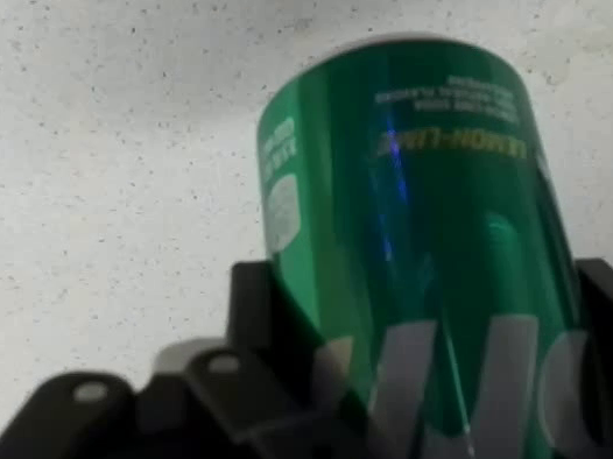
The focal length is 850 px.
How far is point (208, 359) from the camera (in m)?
0.123
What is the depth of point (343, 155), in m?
0.147
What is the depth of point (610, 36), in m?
0.455
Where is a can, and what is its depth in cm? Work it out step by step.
Location: (421, 177)
Edge pixels: (296, 314), (567, 240)
Apparent span = sqrt((567 - 296)^2 + (314 - 240)^2) = 281 px
Physical span ≈ 4.8 cm
Depth = focal length * physical span / apparent span = 850 * 4.8 / 281 = 14.5 cm
